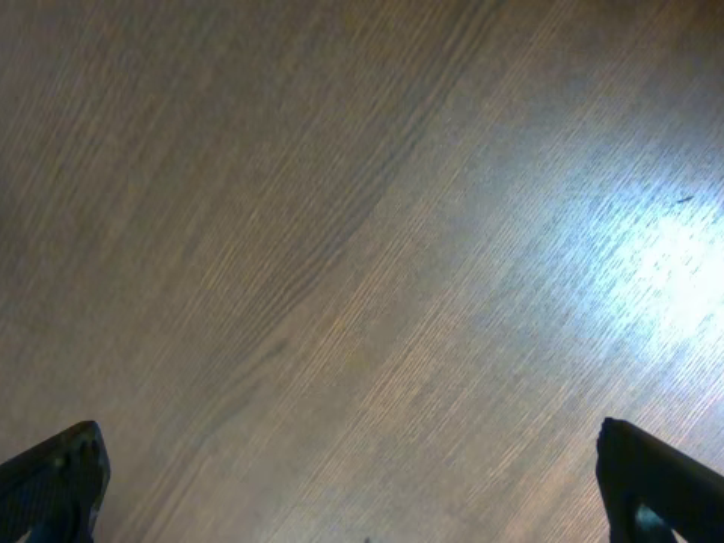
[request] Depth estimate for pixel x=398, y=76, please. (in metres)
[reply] Seen from the camera, pixel x=398, y=76 lies at a depth of 0.306 metres.
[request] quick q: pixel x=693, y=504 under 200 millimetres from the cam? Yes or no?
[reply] Yes
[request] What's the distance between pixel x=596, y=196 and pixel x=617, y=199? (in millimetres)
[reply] The distance of pixel x=596, y=196 from pixel x=617, y=199 is about 14 millimetres.
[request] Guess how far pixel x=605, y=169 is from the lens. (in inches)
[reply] The range from the camera to pixel x=605, y=169 is 12.7 inches.
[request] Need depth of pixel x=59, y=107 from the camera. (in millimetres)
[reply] Relative to the camera, pixel x=59, y=107 sits at a depth of 300 millimetres.
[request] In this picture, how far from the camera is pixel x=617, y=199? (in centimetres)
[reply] In this image, the depth of pixel x=617, y=199 is roughly 32.7 centimetres.
